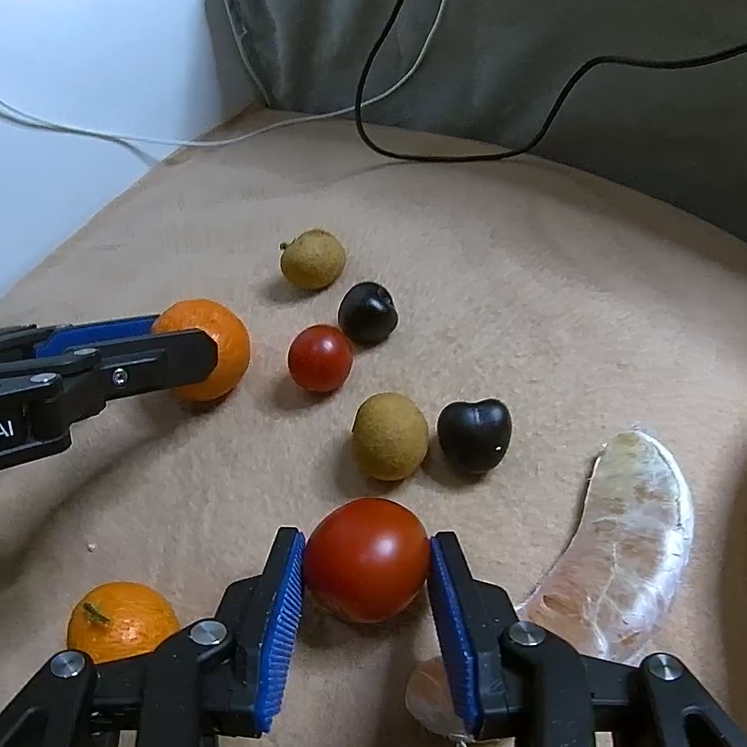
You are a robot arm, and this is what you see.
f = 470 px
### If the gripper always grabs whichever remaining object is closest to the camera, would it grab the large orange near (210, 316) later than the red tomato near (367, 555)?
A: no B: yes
B

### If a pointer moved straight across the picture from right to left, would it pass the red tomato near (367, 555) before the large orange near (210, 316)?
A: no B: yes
B

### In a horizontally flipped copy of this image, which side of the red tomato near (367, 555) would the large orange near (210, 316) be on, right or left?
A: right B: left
A

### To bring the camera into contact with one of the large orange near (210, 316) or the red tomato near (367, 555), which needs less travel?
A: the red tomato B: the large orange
A

